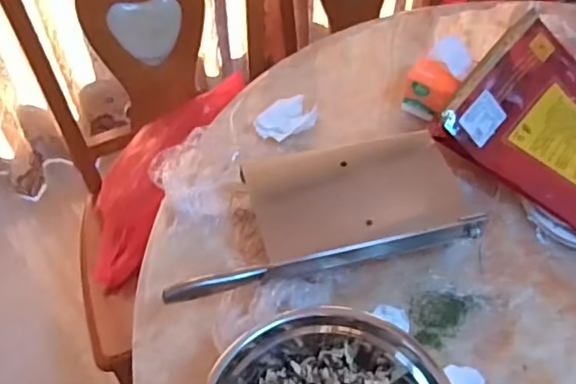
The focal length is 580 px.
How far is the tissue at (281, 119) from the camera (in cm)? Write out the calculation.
Endpoints: (256, 133), (315, 108)
Actual size ≈ 9.7 cm
Size in pixels = √((315 − 256)² + (133 − 108)²) = 64 px
Depth = focal length × actual size / size in pixels = 580 × 9.7 / 64 = 87.9 cm
